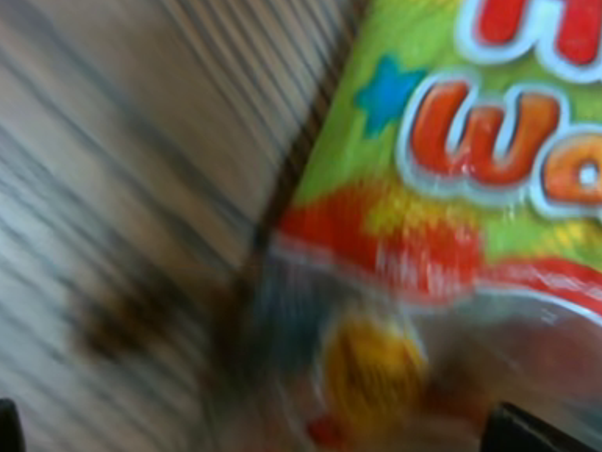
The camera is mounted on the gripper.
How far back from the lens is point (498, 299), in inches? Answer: 3.7
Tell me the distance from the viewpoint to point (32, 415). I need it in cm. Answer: 11.1
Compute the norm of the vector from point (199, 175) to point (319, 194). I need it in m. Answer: 0.026
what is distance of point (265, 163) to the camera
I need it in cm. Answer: 10.3
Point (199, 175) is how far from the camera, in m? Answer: 0.101
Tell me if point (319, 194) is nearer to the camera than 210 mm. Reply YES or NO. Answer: YES
